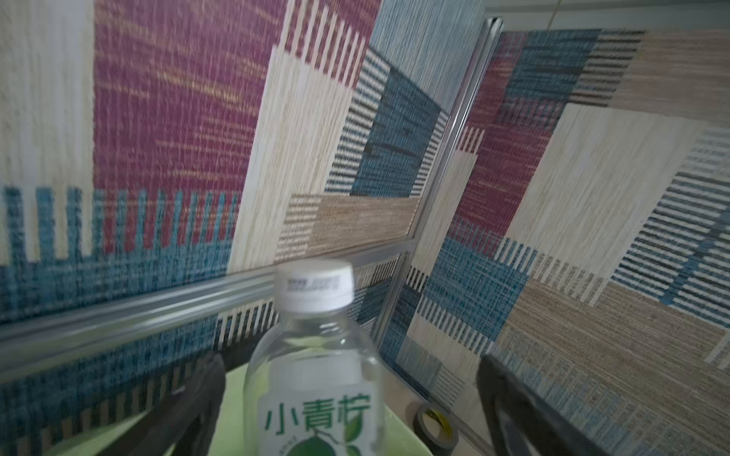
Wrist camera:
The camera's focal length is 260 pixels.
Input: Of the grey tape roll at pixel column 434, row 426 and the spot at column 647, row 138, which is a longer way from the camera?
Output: grey tape roll at pixel column 434, row 426
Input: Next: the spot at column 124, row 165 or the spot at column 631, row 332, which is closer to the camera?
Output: spot at column 124, row 165
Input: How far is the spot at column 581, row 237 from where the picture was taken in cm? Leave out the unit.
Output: 54.6
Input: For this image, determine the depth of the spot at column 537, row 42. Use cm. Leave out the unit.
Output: 57.6
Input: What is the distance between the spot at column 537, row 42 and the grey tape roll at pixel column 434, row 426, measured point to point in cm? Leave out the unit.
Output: 91.4
